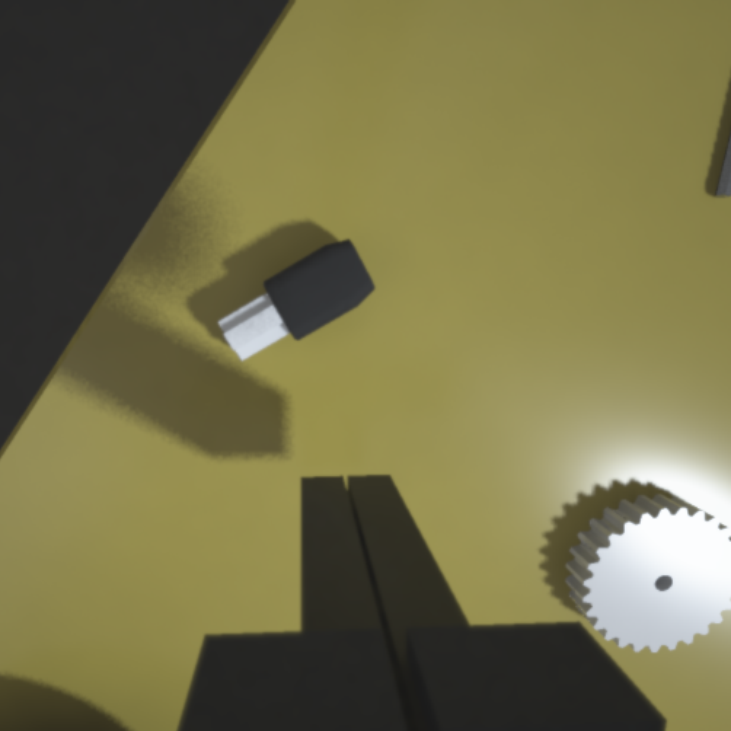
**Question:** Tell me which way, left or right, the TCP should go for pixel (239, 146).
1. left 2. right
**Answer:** 1

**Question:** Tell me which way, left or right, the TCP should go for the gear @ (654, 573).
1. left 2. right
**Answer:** 2

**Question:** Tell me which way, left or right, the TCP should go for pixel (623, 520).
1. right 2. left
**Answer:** 1

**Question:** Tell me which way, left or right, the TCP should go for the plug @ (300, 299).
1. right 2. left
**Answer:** 2

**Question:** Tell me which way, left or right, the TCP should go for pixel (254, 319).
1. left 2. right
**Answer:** 1

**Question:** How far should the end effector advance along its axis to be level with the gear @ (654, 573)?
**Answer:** 1.5 cm

